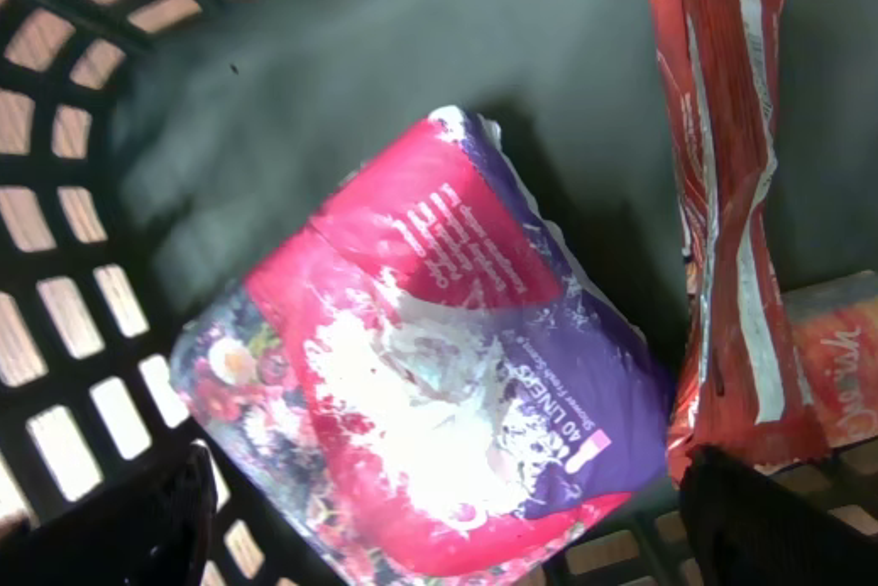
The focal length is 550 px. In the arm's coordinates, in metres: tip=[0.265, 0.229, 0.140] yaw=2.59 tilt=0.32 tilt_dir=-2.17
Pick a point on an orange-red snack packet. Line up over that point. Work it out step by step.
Orange-red snack packet: pixel (872, 364)
Spot straight below the gripper: (438, 362)
Offset right in the picture ≈ 0.151 m
Offset up in the picture ≈ -0.006 m
Picture right, in the arm's axes = (cos(yaw), sin(yaw)) = (cos(2.59), sin(2.59)) = (-0.852, 0.524)
Picture up, in the arm's axes = (-sin(yaw), cos(yaw)) = (-0.524, -0.852)
Move = offset right × picture right + offset up × picture up = 0.151 × (-0.852, 0.524) + (-0.006) × (-0.524, -0.852) = (-0.126, 0.084) m
New position = tip + move = (0.265, 0.229) + (-0.126, 0.084) = (0.139, 0.313) m
Distance to move = √((-0.126)² + 0.084²) = 0.151 m
Lined up to begin with (within 0.02 m)? 0.151 ≥ 0.02, so no
